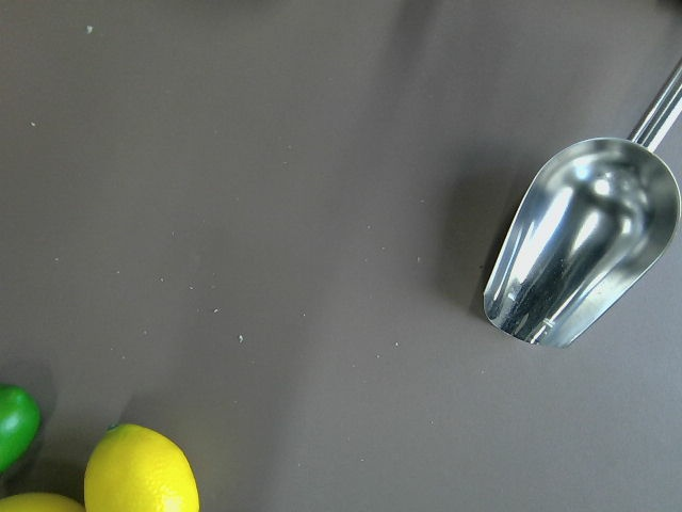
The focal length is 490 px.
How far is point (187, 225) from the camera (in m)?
0.365
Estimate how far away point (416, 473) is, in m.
0.359
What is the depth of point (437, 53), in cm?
36.7
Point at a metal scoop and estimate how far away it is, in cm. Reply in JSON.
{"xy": [581, 245], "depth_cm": 34.3}
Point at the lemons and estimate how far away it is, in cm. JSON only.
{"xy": [142, 469], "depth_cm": 31.0}
